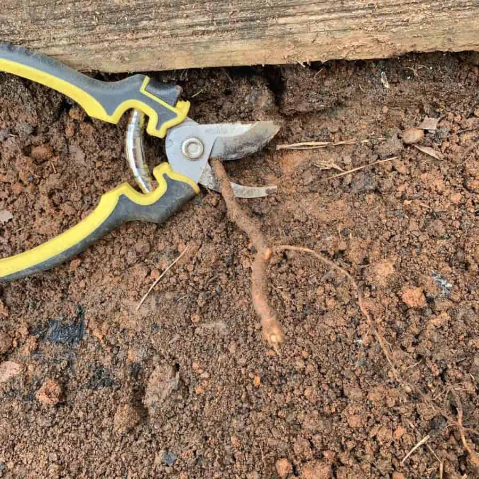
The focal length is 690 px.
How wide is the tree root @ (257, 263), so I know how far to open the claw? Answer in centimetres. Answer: 1.2 cm
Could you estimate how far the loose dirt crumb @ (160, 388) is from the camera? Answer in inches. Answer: 16.5 in
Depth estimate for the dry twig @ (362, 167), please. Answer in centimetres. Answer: 43.3 cm
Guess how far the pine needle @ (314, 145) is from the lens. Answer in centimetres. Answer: 44.1 cm
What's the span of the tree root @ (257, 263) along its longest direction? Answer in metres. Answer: 0.118 m
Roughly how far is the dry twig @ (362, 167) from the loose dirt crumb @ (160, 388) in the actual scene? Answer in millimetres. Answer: 185 mm
